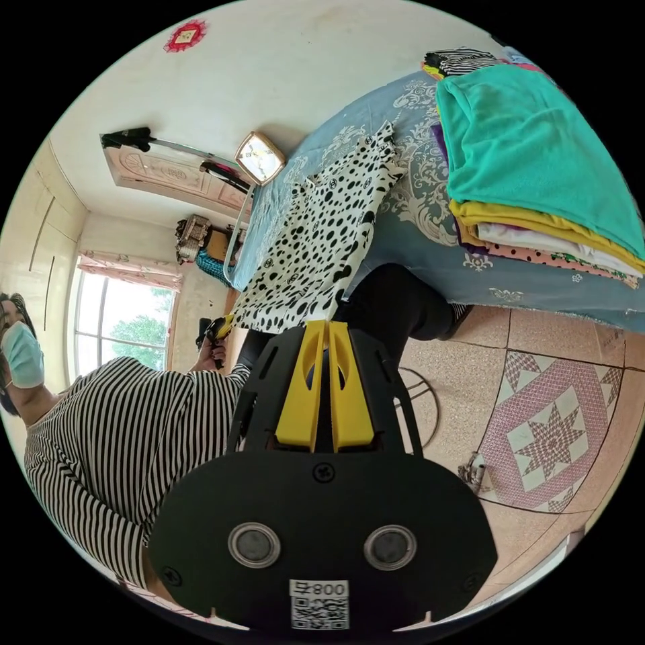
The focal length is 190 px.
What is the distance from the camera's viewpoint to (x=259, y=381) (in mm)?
77

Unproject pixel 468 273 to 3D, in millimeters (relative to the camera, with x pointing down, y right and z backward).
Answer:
(-90, 246, -255)

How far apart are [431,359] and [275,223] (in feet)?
2.945

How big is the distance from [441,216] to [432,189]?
0.070m

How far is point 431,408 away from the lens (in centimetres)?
63.5

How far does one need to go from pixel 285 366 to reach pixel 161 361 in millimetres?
3562

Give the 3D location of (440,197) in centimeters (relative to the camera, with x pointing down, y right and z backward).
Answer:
(-21.6, 19.6, -23.5)

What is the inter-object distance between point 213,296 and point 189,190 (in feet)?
5.615

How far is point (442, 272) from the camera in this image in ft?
0.970

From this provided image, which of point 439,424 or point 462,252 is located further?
point 439,424

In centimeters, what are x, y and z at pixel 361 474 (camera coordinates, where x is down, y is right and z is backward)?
(4.2, 1.1, -4.4)

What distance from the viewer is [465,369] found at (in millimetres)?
561

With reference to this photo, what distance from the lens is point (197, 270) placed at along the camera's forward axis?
2496 millimetres

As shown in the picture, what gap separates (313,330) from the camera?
0.355 feet

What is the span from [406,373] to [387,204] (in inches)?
26.12

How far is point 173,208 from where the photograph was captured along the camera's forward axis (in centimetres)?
156.8

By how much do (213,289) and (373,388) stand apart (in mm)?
3260

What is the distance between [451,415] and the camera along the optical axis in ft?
1.864

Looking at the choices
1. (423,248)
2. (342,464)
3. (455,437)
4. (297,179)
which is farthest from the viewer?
(297,179)

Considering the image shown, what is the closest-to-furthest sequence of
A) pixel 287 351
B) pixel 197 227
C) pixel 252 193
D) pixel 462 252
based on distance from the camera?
pixel 287 351, pixel 462 252, pixel 252 193, pixel 197 227

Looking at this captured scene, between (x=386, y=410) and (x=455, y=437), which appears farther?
(x=455, y=437)

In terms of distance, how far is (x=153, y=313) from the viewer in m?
2.234

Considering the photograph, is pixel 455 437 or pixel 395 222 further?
pixel 455 437
